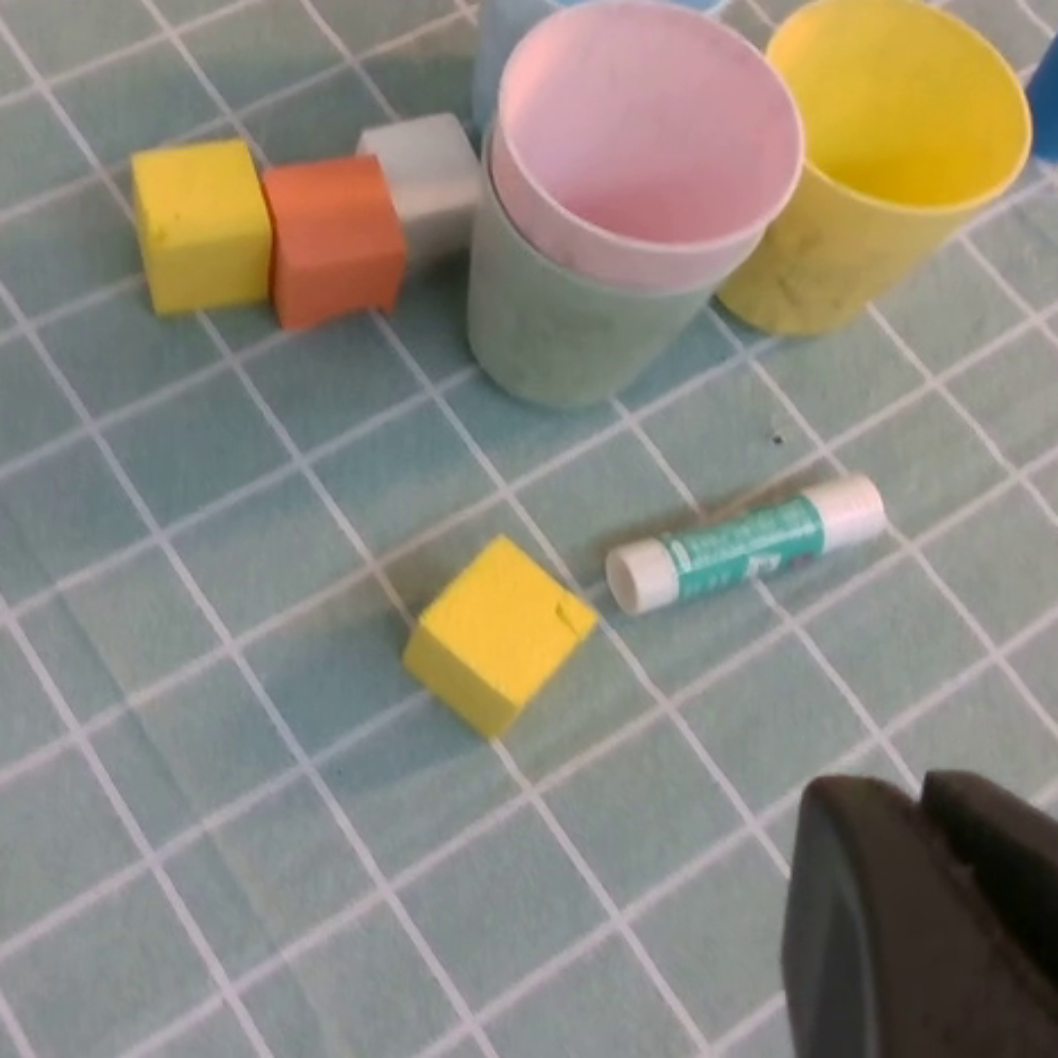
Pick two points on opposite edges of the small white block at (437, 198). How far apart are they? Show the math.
True span ≈ 4.3 cm
Endpoints: (402, 120), (460, 248)
Span in pixels = √((460 − 402)² + (248 − 120)²) = 141 px
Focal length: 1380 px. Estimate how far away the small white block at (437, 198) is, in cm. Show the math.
Distance from the camera = focal length × true span / span in pixels = 1380 × 4.3 / 141 = 42.1 cm
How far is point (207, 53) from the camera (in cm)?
47.7
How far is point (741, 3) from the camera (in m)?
0.519
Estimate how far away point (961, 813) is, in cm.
10.4
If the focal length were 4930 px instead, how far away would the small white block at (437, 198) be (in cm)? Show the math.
Distance from the camera = focal length × true span / span in pixels = 4930 × 4.3 / 141 = 150.3 cm
